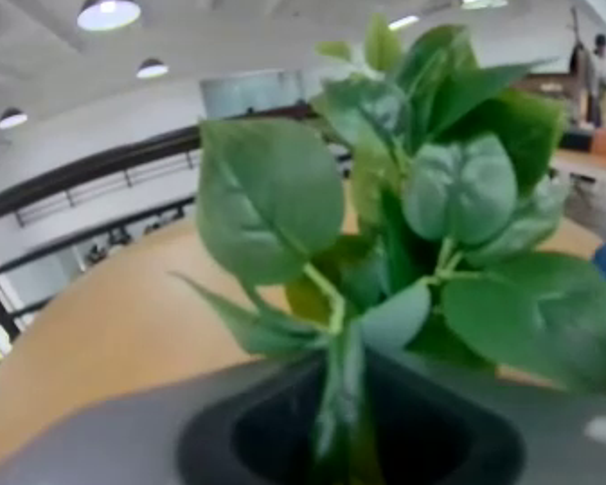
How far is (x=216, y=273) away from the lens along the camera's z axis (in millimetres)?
392

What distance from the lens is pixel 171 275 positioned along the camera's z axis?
411mm

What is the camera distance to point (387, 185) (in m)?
0.093

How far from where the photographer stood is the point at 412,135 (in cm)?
8.7

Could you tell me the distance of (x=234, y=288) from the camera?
0.354 meters

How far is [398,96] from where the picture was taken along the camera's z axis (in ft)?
0.288

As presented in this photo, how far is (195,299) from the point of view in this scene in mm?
348

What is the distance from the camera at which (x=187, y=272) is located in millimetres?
414

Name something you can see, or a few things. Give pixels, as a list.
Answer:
- plant (416, 203)
